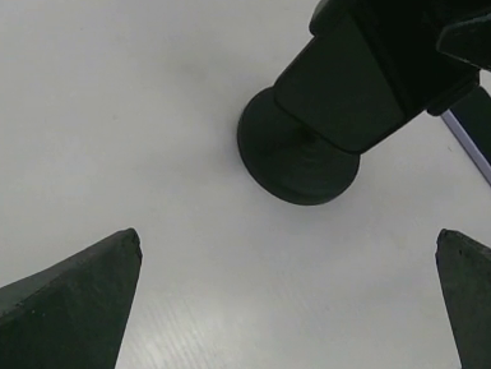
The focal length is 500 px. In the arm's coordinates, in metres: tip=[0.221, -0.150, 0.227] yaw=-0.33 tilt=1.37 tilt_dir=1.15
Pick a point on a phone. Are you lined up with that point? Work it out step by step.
Phone: at (481, 127)
Where the gripper would land, going straight down: (155, 345)
Offset right in the image: about 0.310 m
Offset up in the image: about 0.239 m
Image right, in the arm's axes = (cos(yaw), sin(yaw)) = (cos(-0.33), sin(-0.33)) = (0.946, -0.324)
Image up, in the arm's axes = (-sin(yaw), cos(yaw)) = (0.324, 0.946)
Move = offset right * image right + offset up * image up = 0.310 * (0.946, -0.324) + 0.239 * (0.324, 0.946) = (0.371, 0.126) m
New position = tip + move = (0.221, -0.150) + (0.371, 0.126) = (0.592, -0.024) m
Distance to move = sqrt(0.371^2 + 0.126^2) = 0.392 m
Lined up (within 0.02 m)? 0.392 >= 0.02, so no
